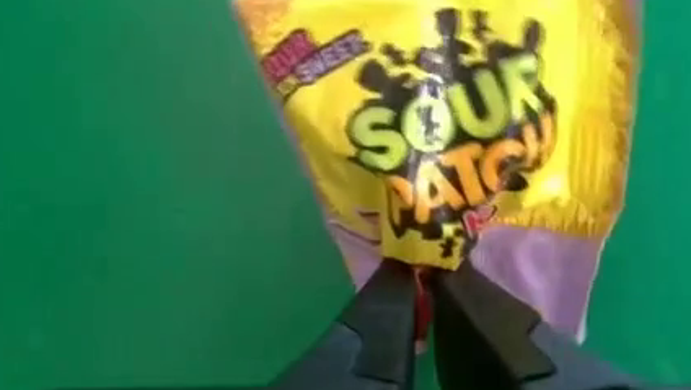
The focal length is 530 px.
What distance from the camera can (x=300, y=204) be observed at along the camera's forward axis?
0.370 ft

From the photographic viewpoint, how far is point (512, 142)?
3.51 inches

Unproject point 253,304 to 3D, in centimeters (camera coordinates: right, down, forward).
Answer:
(-1.9, 2.3, 11.4)

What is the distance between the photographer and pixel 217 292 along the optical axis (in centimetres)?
11.6

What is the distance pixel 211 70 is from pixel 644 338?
0.346 ft

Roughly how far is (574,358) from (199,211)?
8.2cm

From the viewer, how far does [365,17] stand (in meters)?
0.086

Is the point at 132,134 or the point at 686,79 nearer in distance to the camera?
the point at 686,79

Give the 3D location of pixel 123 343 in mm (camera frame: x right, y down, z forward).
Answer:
(-48, 32, 119)

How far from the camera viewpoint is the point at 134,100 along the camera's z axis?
120mm

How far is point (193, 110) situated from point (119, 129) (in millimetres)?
18

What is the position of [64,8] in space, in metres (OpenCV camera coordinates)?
(-0.065, -0.043, 0.124)

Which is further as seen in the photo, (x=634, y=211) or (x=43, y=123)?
(x=43, y=123)

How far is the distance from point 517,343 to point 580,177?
0.043 metres

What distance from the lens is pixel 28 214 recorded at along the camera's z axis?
0.124 meters

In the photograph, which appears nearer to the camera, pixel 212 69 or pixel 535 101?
pixel 535 101

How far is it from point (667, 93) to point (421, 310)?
6.5cm

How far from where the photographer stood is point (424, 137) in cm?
8.8

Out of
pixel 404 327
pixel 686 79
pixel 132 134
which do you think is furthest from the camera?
pixel 132 134

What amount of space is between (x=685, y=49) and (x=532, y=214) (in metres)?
0.046

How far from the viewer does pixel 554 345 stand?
65mm

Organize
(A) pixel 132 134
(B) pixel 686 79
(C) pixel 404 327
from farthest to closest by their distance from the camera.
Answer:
(A) pixel 132 134, (B) pixel 686 79, (C) pixel 404 327

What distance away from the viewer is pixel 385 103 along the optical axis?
8.8 centimetres
